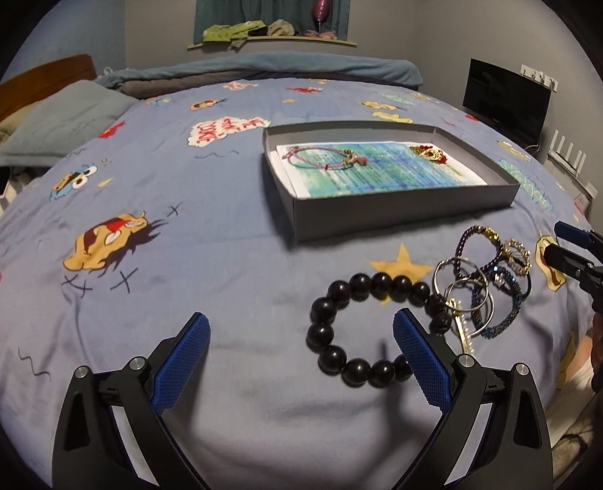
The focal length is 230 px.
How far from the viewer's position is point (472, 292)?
14.7 cm

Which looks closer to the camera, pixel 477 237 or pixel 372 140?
pixel 477 237

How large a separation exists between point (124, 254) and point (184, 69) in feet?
3.835

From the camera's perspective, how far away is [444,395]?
54mm

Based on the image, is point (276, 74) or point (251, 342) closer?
point (251, 342)

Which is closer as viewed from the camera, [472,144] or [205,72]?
[472,144]

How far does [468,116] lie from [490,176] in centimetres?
76.7

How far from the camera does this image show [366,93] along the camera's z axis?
2.266 ft

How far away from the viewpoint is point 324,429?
92 mm

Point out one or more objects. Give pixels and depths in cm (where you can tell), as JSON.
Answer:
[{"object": "dark round-beaded bracelet", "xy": [373, 328]}, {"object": "shallow grey cardboard box", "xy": [396, 211], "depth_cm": 16.5}, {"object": "tangled bangles", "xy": [485, 285]}, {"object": "cartoon-print bedspread", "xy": [151, 189], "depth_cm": 23.1}]

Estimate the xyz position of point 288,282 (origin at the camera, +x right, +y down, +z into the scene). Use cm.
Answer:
(-0.8, 2.1, 14.6)

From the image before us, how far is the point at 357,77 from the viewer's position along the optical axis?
37.61 inches

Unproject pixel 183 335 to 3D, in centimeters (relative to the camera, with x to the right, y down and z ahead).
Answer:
(-5.2, 3.8, 8.7)

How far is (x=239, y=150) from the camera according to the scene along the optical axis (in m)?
0.291

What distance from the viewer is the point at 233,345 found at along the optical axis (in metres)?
0.116

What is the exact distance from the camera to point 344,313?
13.5 cm

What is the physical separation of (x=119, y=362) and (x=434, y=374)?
0.531 ft

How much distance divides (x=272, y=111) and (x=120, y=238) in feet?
1.372
